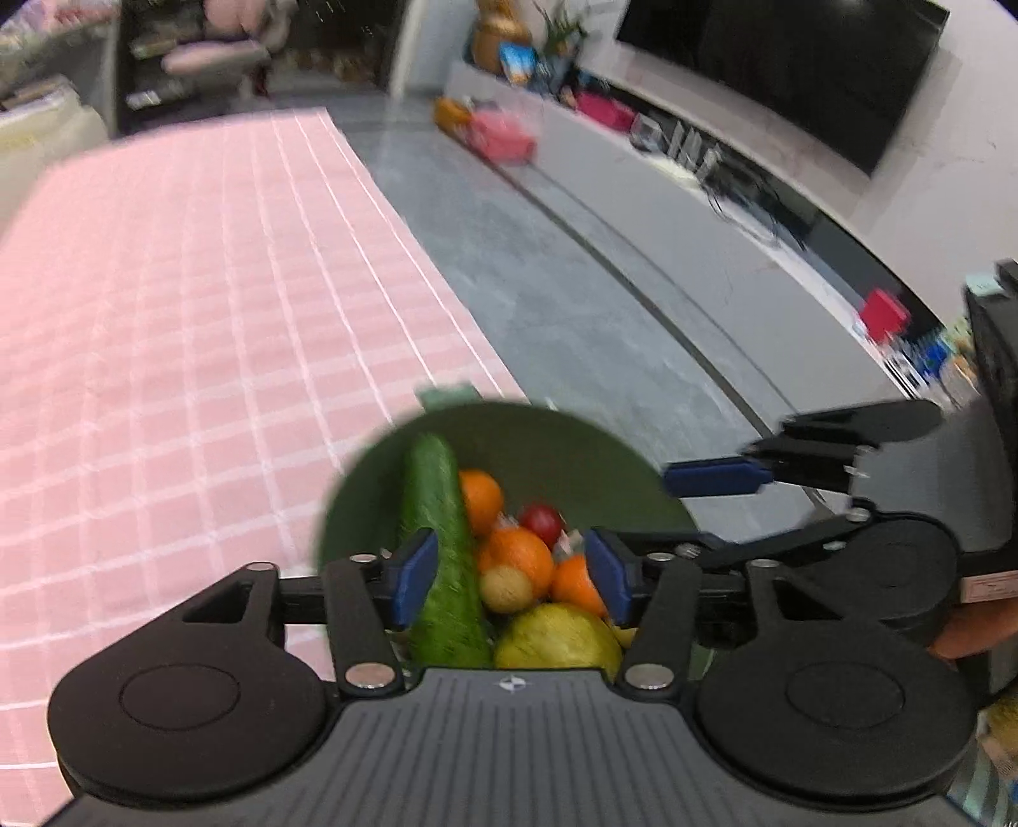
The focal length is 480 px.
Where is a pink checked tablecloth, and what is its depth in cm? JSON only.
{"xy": [191, 318], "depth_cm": 33.9}
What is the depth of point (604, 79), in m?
1.733
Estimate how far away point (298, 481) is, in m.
0.283
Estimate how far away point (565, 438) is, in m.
0.278
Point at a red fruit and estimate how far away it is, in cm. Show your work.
Position in the image: (541, 521)
Endpoints: (526, 508), (561, 537)
Size in the image = sqrt((561 - 526)^2 + (537 - 508)^2) = 45 px
Actual size ≈ 2.8 cm
Depth = focal length * actual size / size in the image = 480 * 2.8 / 45 = 29.9 cm
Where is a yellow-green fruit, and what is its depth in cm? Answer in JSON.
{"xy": [557, 639], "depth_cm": 20.5}
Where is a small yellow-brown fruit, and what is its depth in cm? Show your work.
Position in the image: (506, 588)
Endpoints: (482, 600), (529, 579)
Size in the image = sqrt((529 - 482)^2 + (600 - 579)^2) = 51 px
Actual size ≈ 2.5 cm
Depth = focal length * actual size / size in the image = 480 * 2.5 / 51 = 23.5 cm
